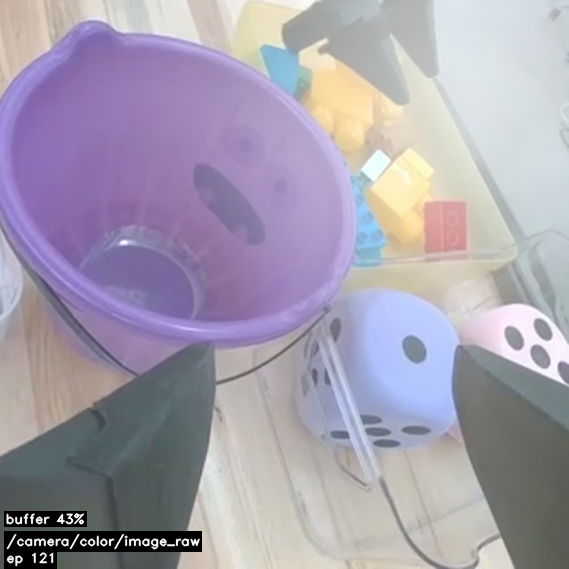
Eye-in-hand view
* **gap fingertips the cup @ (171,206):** 0.267 m
